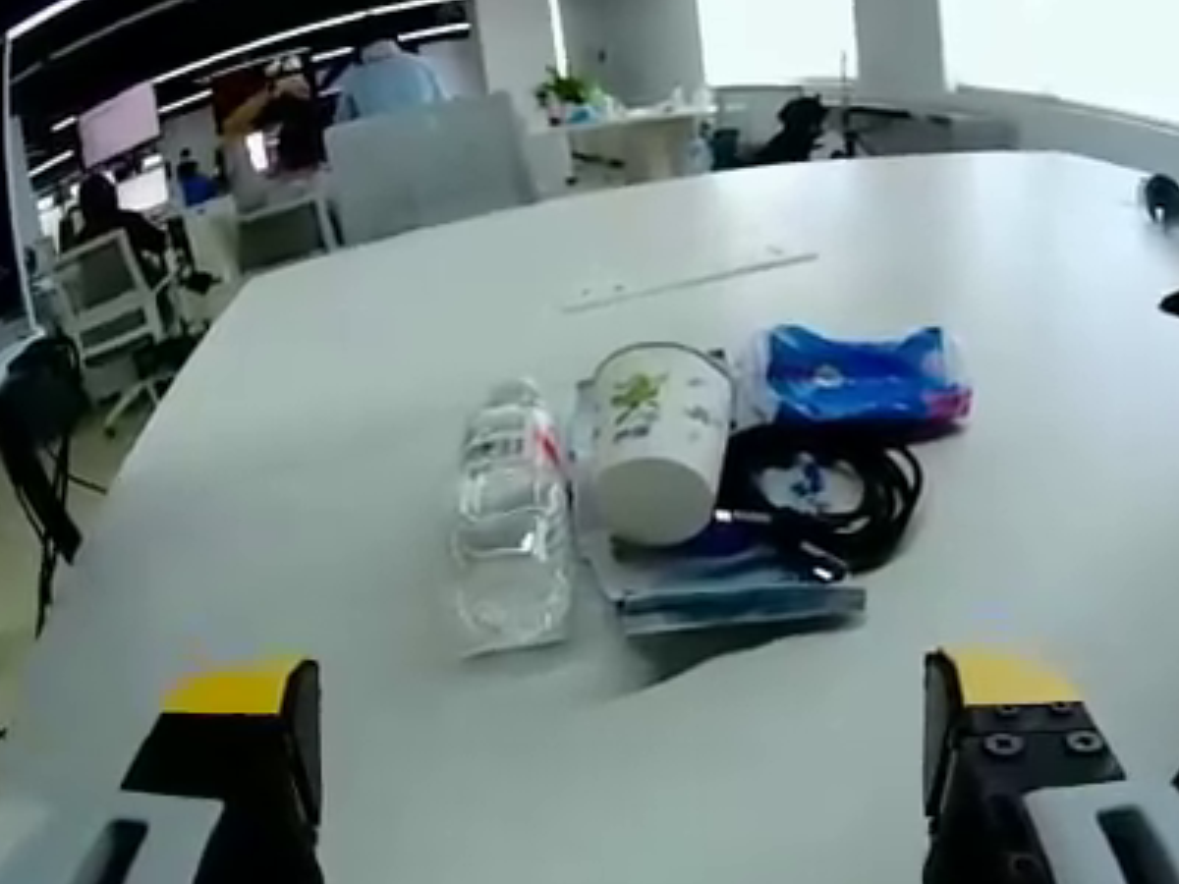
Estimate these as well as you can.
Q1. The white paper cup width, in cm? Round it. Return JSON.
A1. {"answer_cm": 6}

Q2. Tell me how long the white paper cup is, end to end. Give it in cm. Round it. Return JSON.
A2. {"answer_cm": 10}

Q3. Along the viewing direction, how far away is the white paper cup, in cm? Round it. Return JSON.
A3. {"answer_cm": 28}

